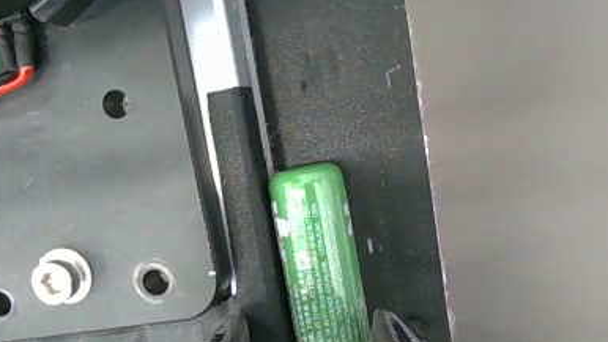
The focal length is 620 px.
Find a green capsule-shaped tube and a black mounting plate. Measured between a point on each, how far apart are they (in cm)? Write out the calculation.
Green capsule-shaped tube: at (322, 315), depth ≈ 14.6 cm
Black mounting plate: at (62, 174), depth ≈ 13.6 cm
Offset in the image plane ≈ 6.6 cm
Depth offset = 14.6 − 13.6 = 1.0 cm
Straight-line distance = √(offset in the image plane² + depth offset²) = √(6.6² + 1.0²) = 6.7 cm
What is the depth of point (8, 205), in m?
0.139
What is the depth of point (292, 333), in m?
0.151
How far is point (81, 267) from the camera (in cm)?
13.9
